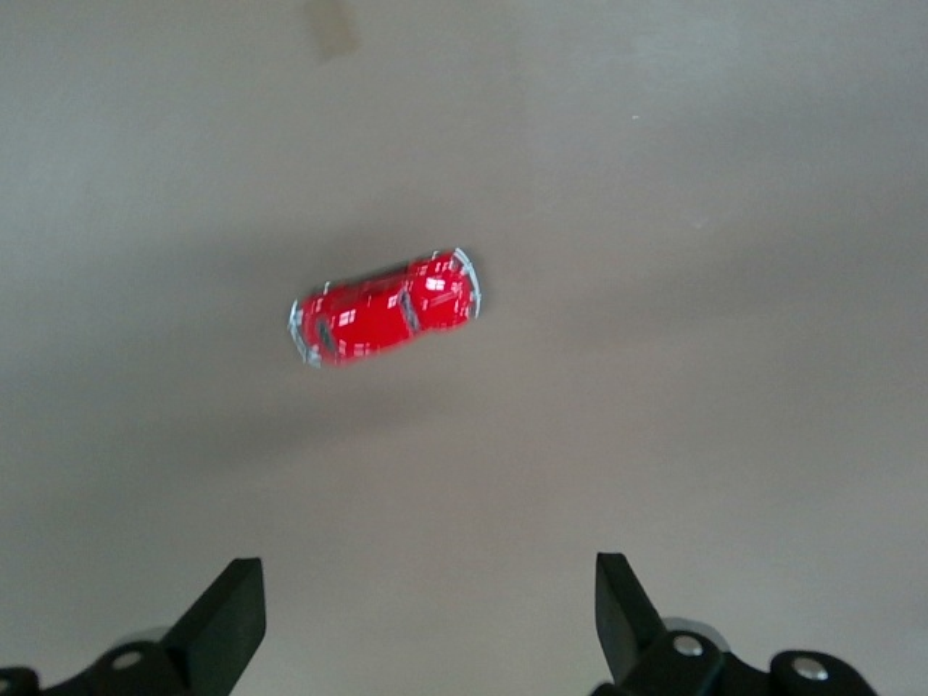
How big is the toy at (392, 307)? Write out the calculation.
Physical size ≈ 12.1 cm
Edge pixels: (292, 336), (479, 283)
Size in the image = sqrt((479 - 292)^2 + (336 - 283)^2) = 194 px
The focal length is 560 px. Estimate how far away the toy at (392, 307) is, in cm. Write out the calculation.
Depth = focal length * physical size / size in the image = 560 * 12.1 / 194 = 34.9 cm
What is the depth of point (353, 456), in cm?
38.8
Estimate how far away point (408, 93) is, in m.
0.307
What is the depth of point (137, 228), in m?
0.322
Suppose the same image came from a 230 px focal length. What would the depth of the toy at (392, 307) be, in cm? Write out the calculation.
Depth = focal length * physical size / size in the image = 230 * 12.1 / 194 = 14.3 cm
